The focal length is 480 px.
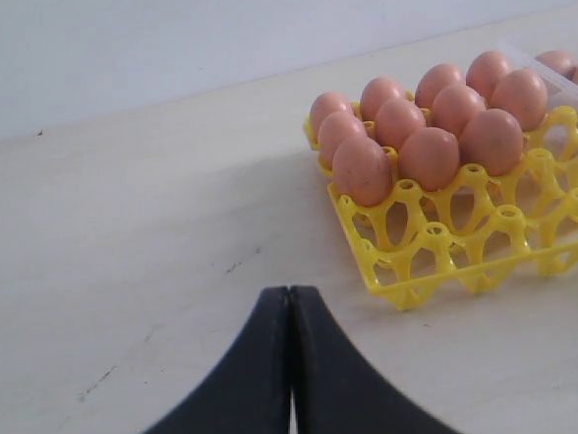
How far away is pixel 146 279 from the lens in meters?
0.385

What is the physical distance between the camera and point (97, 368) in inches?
12.84

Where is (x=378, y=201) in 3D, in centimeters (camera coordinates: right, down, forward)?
(6.5, -1.2, 35.3)

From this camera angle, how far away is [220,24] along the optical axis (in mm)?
611

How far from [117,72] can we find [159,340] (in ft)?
1.368

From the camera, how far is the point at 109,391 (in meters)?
0.311

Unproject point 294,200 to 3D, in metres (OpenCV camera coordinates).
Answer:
(0.005, -0.015, 0.432)

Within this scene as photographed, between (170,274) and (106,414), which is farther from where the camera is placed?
(170,274)

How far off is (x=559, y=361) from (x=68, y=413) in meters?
0.290

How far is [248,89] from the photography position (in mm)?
645

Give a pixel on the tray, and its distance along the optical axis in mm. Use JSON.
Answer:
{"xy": [433, 275], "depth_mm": 298}

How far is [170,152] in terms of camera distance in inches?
21.34

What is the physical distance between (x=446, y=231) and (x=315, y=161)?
0.194 metres

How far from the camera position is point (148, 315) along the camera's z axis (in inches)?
13.98

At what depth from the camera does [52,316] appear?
37.1 cm

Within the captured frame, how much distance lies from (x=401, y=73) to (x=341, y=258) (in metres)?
0.338

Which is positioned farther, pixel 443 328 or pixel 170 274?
pixel 170 274

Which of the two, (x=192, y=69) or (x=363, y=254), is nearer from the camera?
(x=363, y=254)
